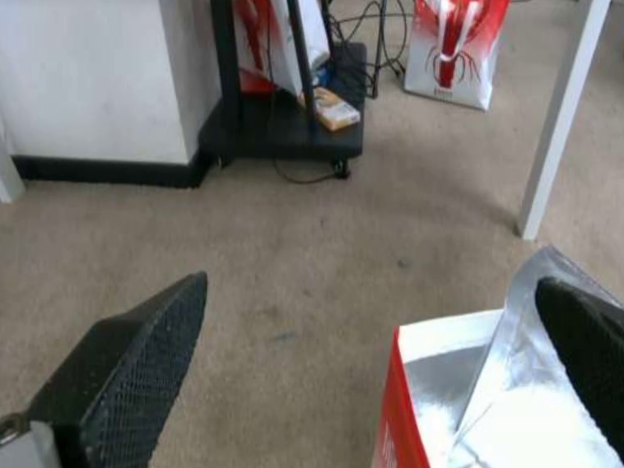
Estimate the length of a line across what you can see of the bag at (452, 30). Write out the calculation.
True span ~ 26.2 cm
Opposite edges: (413, 22), (497, 39)
Apparent span = sqrt((497 - 413)**2 + (39 - 22)**2) = 86 px
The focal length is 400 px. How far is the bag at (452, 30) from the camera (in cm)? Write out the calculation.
Depth = focal length * true span / apparent span = 400 * 26.2 / 86 = 121.9 cm
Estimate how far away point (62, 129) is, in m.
0.939
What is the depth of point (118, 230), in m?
0.880
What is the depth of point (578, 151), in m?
1.145
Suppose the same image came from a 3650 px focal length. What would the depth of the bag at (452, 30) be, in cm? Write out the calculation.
Depth = focal length * true span / apparent span = 3650 * 26.2 / 86 = 1112.0 cm
